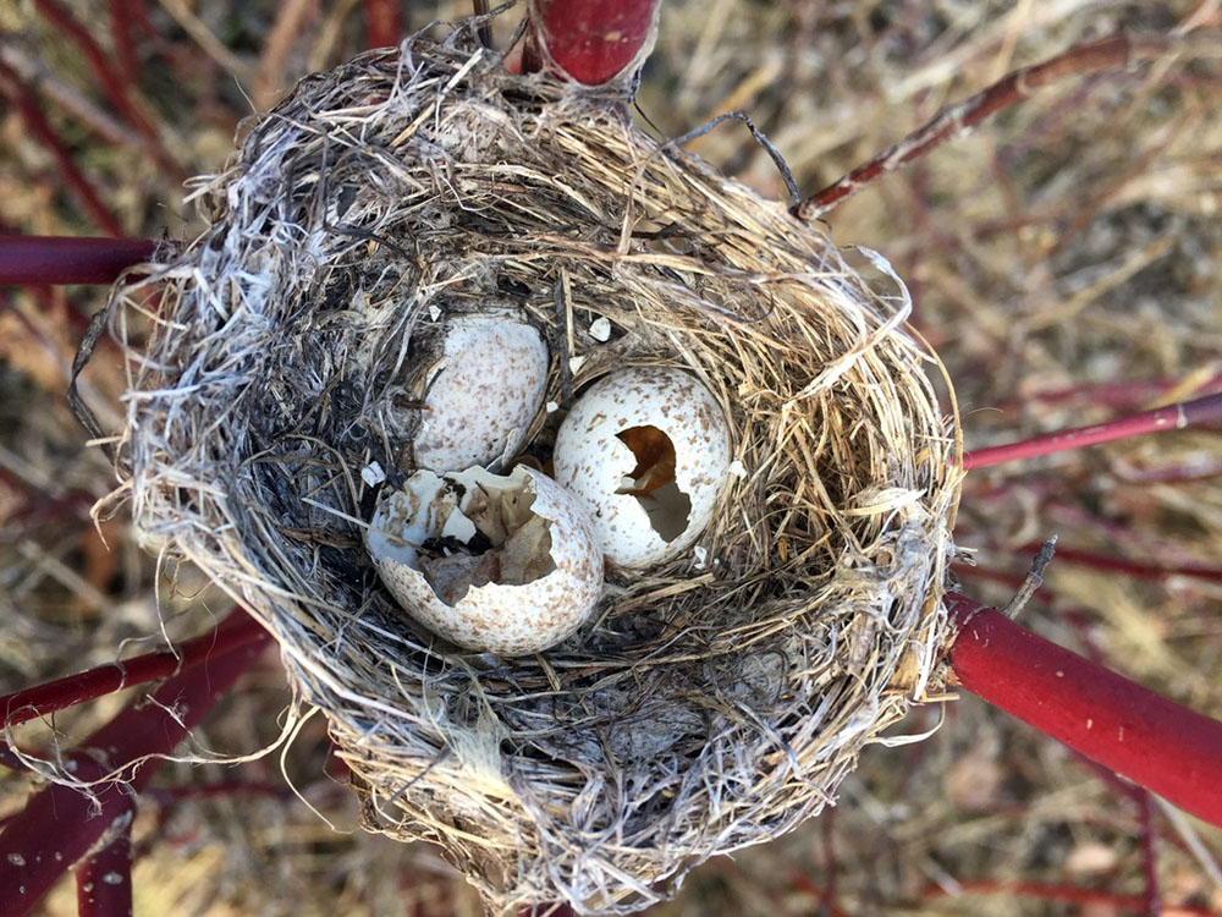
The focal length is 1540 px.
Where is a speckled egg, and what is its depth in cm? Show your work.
Position in the image: (488, 559)
Opposite edges: (370, 525), (600, 588)
Span in pixels = √((600 − 370)² + (588 − 525)²) = 238 px
Real span ≈ 1.9 cm
Depth = focal length × real span / span in pixels = 1540 × 1.9 / 238 = 12.3 cm
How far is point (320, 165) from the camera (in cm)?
11.1
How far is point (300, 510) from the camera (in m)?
0.120
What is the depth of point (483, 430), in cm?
13.0
